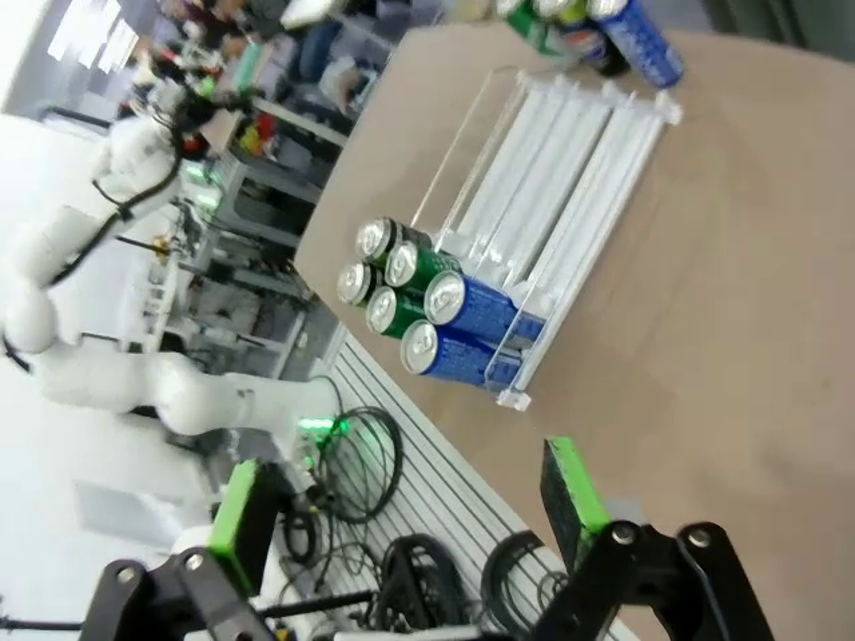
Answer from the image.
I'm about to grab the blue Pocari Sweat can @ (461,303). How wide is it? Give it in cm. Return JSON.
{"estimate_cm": 4.8}
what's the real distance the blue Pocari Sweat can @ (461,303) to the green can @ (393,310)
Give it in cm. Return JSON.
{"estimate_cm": 9.4}
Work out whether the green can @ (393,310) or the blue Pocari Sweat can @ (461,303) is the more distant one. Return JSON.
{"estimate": "green can"}
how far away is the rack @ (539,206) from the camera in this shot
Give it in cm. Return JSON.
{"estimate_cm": 55.8}
